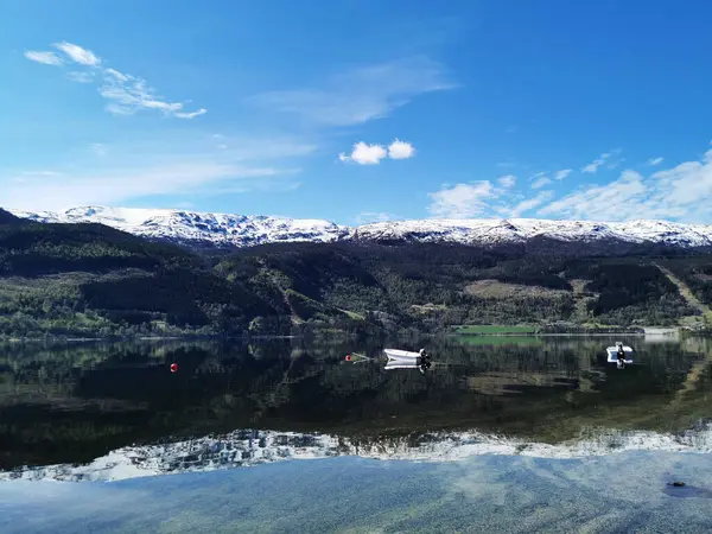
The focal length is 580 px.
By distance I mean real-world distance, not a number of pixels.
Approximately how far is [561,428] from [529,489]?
18.3m

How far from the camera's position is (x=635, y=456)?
37594mm

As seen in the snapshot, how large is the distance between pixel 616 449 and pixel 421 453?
13.5 metres

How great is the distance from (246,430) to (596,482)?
88.4ft

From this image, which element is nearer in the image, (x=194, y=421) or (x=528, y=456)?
(x=528, y=456)

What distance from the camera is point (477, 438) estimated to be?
143 feet

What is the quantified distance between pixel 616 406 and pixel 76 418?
2061 inches

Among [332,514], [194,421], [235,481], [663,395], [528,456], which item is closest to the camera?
[332,514]

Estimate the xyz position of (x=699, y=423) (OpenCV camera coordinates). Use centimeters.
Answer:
(2938, 1335, 4969)

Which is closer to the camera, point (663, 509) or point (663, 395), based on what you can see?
point (663, 509)

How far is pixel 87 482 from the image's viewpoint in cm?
3189

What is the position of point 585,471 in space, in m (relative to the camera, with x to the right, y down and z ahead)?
(13.44, 11.98, 34.00)

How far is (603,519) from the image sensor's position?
26453 millimetres

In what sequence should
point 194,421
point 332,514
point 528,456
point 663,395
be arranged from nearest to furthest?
point 332,514 → point 528,456 → point 194,421 → point 663,395

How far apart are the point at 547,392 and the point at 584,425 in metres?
23.0

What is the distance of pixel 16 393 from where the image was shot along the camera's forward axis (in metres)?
69.9

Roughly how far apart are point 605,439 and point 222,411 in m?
34.8

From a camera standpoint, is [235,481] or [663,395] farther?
[663,395]

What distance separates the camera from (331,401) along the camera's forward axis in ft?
208

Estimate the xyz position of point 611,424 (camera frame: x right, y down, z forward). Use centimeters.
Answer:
(2173, 1336, 4938)

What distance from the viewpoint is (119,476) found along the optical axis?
108 feet

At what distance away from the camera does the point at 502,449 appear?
40.0 metres

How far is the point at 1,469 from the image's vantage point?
114 feet
